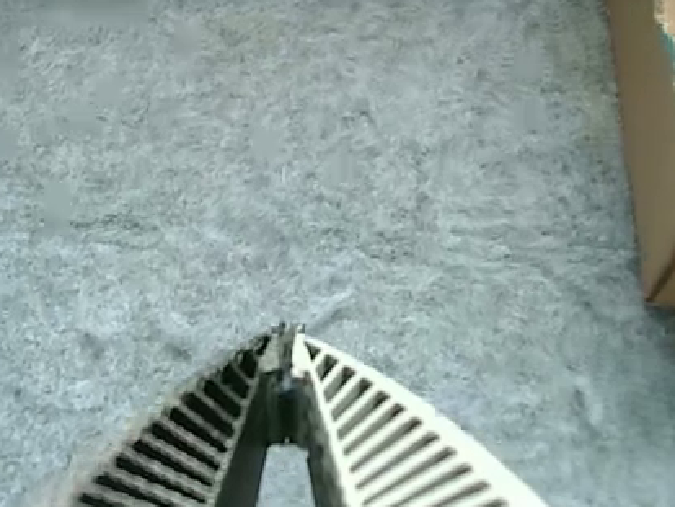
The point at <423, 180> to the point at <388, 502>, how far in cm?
14.7 centimetres
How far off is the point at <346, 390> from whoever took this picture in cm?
11.4 centimetres
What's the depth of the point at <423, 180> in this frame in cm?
22.8 centimetres
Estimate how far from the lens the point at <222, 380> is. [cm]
11.9 centimetres
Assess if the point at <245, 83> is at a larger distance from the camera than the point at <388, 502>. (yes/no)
yes
